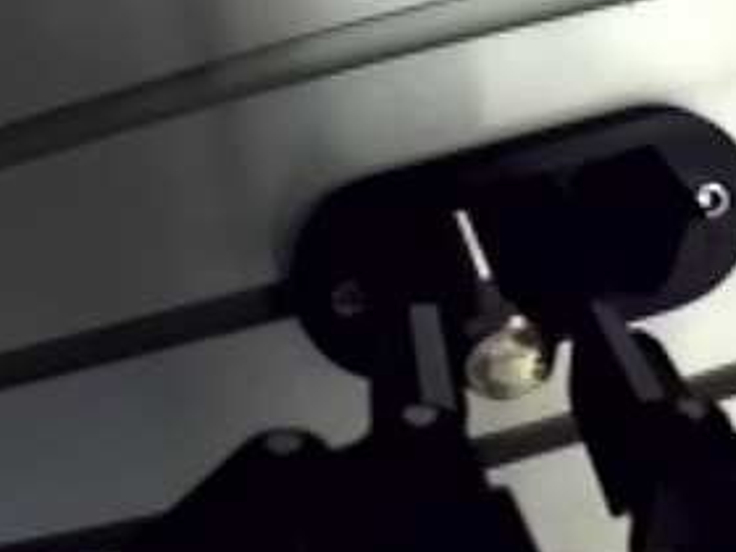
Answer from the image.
Prompt: I want to know how far the spot at 85,180 is from the camera. A rough figure will do.
Response: 0.21 m.

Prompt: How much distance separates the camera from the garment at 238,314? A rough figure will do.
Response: Not found.

Prompt: Find a black oval holder and give the pixel.
Response: 663,214

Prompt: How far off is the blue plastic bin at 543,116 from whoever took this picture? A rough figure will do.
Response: Not in view.

